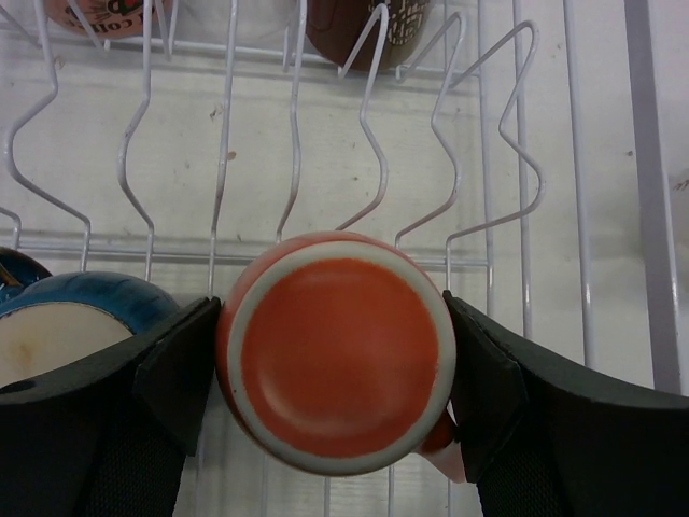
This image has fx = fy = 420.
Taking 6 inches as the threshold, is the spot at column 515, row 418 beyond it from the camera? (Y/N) N.
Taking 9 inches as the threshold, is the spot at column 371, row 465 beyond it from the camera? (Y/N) N.
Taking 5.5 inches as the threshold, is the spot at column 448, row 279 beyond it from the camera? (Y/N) Y.
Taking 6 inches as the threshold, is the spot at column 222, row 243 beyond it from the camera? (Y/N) Y.
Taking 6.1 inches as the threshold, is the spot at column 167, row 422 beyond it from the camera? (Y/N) N.
